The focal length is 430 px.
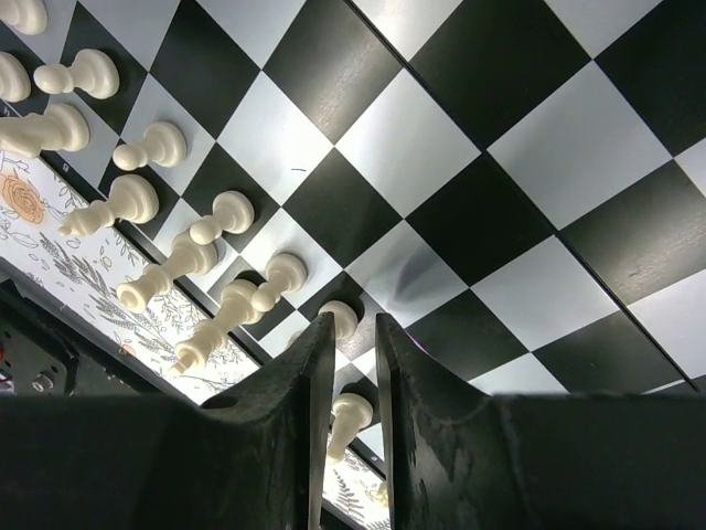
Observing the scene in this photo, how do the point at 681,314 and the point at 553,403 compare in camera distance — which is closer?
the point at 553,403

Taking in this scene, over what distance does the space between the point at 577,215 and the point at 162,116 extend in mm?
140

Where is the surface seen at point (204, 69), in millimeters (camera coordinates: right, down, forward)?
(-49, -64, 137)

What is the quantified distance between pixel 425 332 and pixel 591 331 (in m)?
0.054

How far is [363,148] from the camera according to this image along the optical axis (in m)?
0.132

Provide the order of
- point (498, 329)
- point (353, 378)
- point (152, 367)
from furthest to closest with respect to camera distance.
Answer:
point (152, 367)
point (353, 378)
point (498, 329)

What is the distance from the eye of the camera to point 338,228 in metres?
0.149

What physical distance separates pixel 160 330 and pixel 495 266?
195mm

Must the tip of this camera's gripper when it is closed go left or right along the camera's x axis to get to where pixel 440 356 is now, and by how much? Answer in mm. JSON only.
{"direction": "right", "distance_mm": 33}

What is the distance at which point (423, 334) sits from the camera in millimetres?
159

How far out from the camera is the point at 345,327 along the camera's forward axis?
6.44 inches

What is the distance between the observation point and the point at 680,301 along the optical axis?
0.398 feet

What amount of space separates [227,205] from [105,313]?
0.511ft

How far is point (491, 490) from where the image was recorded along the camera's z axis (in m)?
0.044

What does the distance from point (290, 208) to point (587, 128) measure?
94 mm

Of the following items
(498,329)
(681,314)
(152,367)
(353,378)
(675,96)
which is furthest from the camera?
(152,367)

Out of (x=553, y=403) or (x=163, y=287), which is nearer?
(x=553, y=403)

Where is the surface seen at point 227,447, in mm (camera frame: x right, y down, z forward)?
(-14, 19, 47)

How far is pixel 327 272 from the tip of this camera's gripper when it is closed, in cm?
2.4

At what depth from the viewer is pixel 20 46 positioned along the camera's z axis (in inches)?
6.26

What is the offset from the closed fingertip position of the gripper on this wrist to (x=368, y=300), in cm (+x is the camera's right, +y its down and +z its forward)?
(0.6, -0.8, 1.1)

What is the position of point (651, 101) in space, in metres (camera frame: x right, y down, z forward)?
(0.069, -0.040, 0.100)

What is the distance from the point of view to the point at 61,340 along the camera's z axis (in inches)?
11.45

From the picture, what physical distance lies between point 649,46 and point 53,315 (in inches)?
13.68

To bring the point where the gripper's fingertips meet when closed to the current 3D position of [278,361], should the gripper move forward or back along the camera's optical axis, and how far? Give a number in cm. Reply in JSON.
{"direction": "back", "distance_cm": 5.0}

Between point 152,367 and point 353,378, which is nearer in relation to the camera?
point 353,378

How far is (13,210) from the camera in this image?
24.0cm
